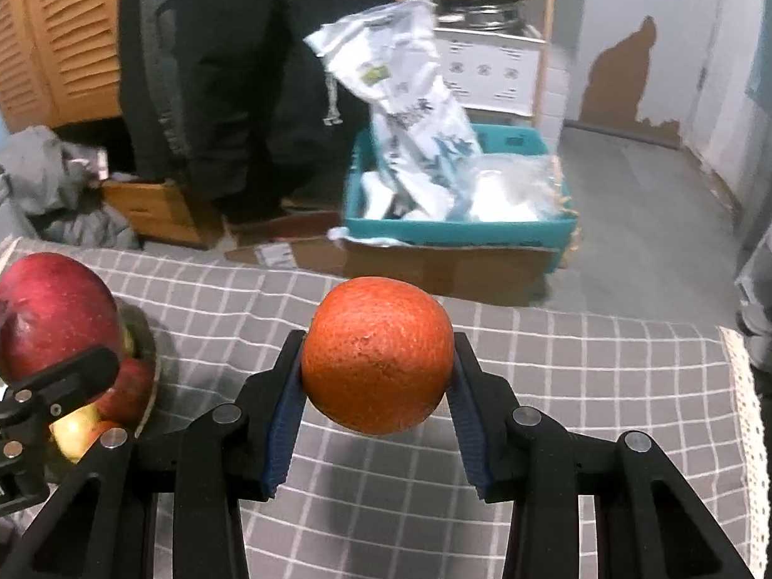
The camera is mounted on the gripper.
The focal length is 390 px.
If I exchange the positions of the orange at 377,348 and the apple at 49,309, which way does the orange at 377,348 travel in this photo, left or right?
left
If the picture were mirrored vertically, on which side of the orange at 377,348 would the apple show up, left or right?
left
